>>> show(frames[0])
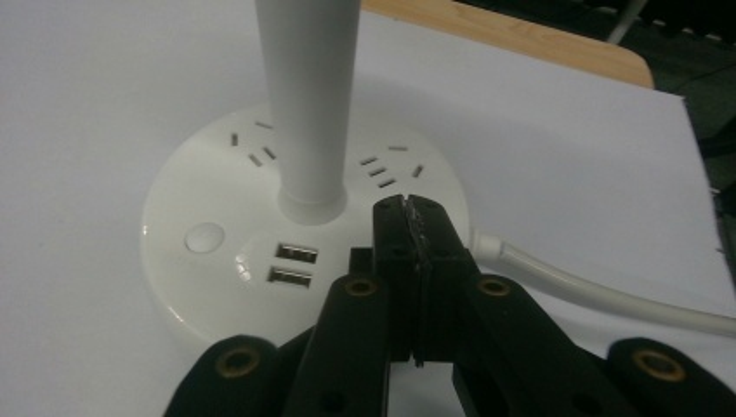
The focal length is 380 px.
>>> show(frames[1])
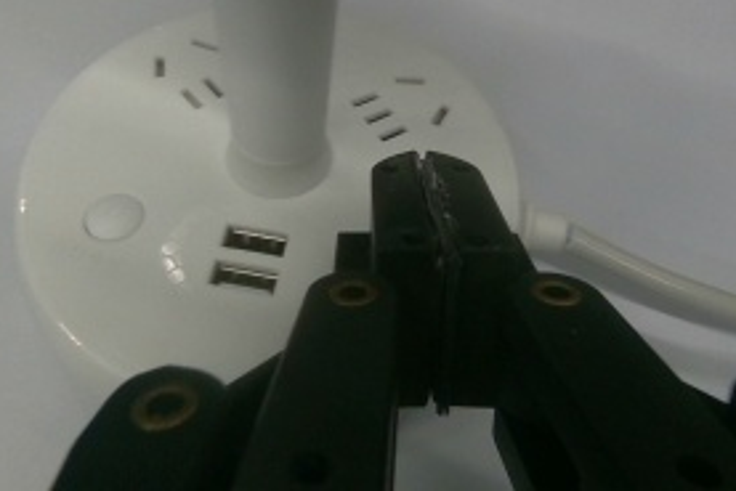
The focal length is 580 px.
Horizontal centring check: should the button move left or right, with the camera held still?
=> Right.
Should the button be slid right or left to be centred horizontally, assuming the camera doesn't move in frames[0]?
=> Right.
